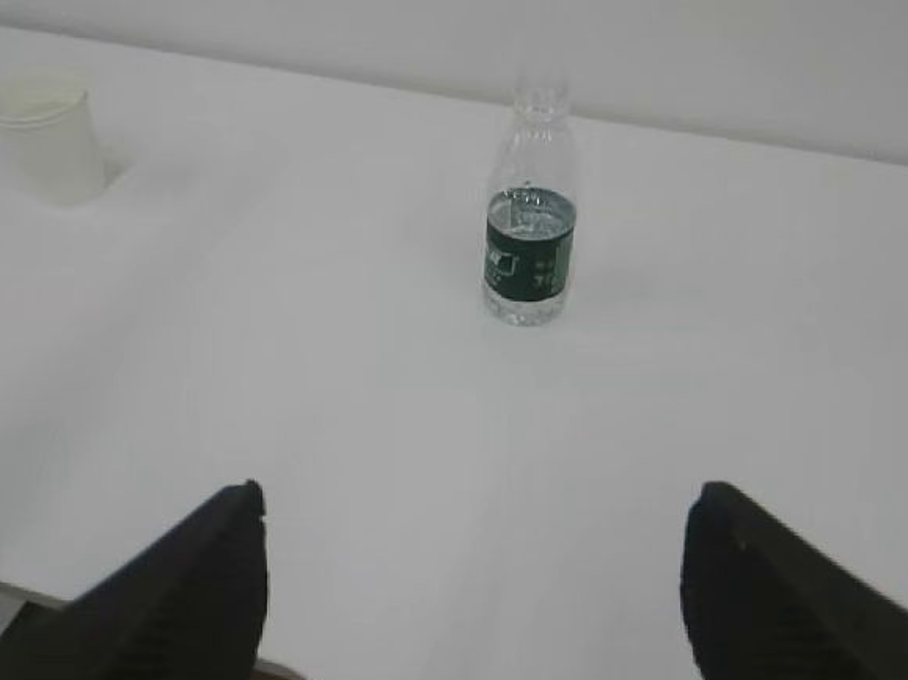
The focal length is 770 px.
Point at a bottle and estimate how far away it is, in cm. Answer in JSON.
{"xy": [531, 212], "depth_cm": 47.4}
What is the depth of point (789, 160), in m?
0.70
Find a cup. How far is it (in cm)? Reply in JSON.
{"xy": [44, 137], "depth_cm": 58.5}
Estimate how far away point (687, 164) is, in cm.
69.2
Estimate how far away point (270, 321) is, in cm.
53.6
